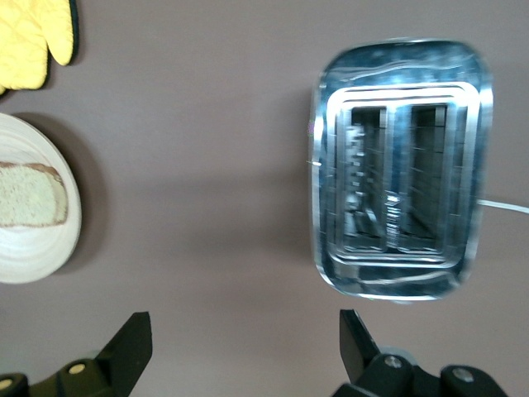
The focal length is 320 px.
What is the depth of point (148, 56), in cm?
49.7
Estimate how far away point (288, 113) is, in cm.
47.9
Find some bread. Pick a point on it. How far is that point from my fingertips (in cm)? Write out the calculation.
Where the fingertips would meet: pixel (245, 316), depth ≈ 16.4 cm
Bread: pixel (34, 198), depth ≈ 54.2 cm
Forward = object depth − fingertip depth = 54.2 − 16.4 = 37.8 cm
Right of the fingertips ≈ -38.6 cm
Down from the fingertips ≈ -6.1 cm
Straight-line distance = √(forward² + right² + down²) = √(37.8² + (-38.6)² + (-6.1)²) = 54.4 cm
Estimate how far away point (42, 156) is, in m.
0.53
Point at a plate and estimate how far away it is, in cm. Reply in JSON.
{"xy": [34, 252], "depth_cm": 59.1}
